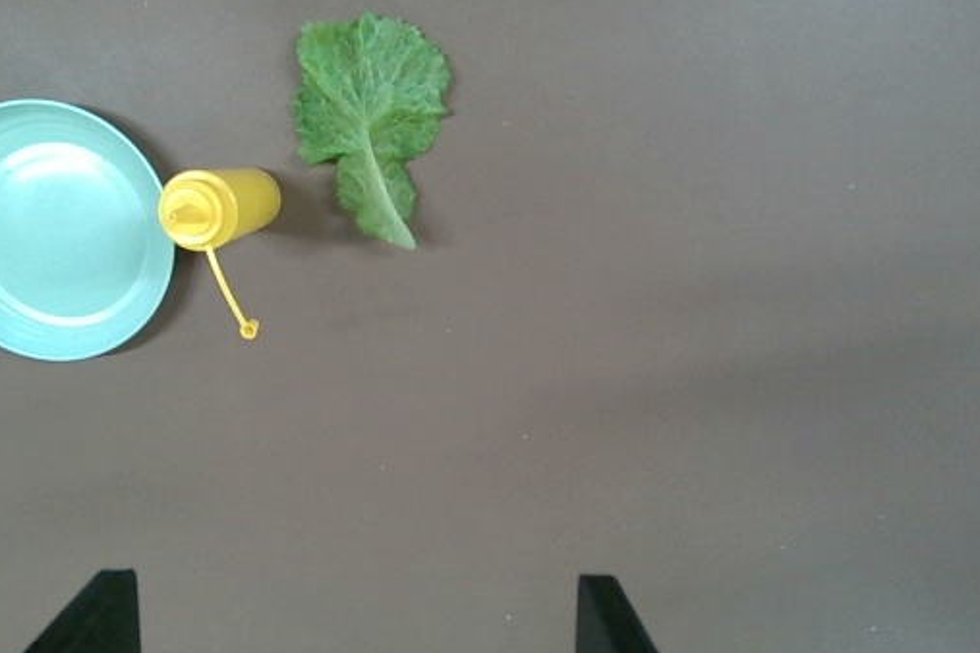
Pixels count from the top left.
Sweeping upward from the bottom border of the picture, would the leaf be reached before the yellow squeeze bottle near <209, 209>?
no
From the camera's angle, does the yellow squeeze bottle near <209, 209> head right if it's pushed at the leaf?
yes
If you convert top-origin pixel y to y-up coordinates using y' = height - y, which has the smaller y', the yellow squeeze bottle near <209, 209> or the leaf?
the yellow squeeze bottle
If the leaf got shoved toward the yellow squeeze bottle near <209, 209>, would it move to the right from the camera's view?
no
